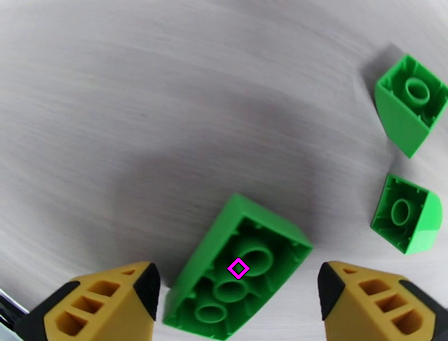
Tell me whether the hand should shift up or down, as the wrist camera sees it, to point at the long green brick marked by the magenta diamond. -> up
